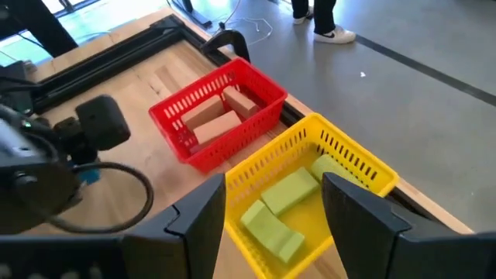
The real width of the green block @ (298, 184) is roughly thirty millimetres.
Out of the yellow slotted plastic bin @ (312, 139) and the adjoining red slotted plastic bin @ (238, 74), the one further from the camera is the adjoining red slotted plastic bin.
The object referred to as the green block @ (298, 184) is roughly sixty millimetres long.
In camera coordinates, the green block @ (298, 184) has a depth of two hundred eighty millimetres.
